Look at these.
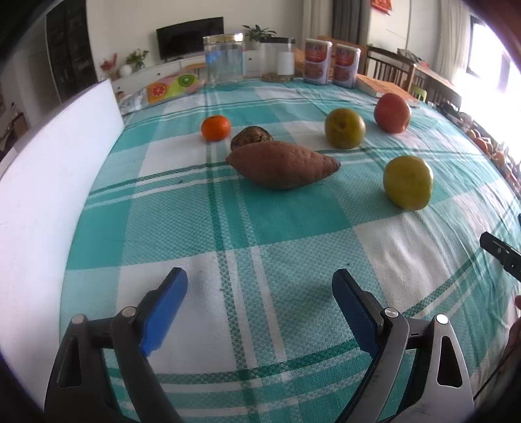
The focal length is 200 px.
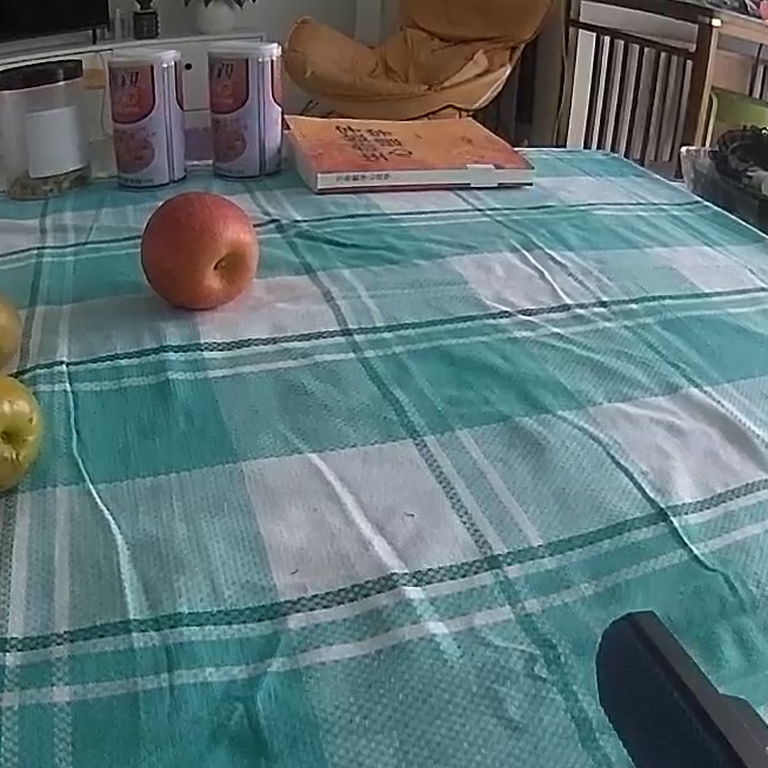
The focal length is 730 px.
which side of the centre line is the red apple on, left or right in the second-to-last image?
Right.
